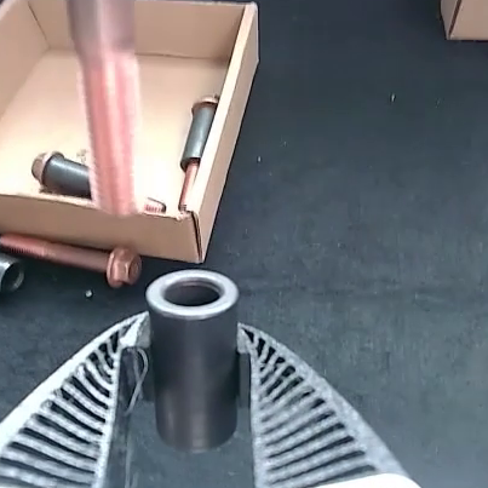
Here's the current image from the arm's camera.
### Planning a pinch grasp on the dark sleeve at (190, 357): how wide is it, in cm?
1.9

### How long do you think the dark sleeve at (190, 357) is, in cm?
4.2

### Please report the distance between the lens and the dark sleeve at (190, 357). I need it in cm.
11.6

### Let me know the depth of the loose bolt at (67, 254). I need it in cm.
26.6

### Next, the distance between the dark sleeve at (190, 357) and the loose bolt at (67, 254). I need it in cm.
16.7

